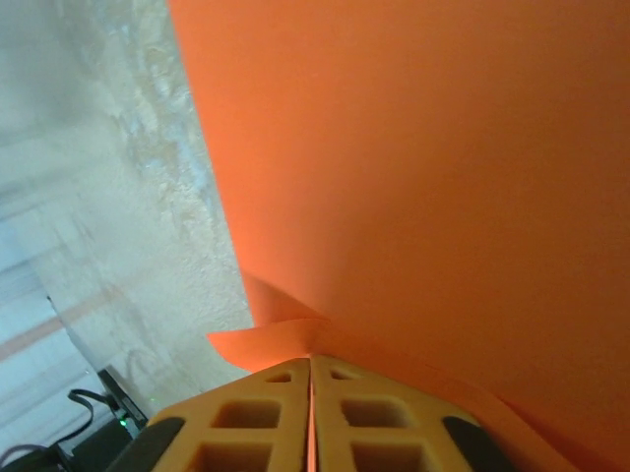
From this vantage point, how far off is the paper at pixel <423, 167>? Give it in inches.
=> ~2.0in.
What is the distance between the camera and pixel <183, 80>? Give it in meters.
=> ~0.079m.
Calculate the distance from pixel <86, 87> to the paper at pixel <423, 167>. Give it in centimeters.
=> ~11.1cm.
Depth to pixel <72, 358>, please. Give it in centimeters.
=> ~67.3cm.
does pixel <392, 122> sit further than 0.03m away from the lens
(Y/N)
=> Y.
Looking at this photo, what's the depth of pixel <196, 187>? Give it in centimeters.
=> ~9.5cm.
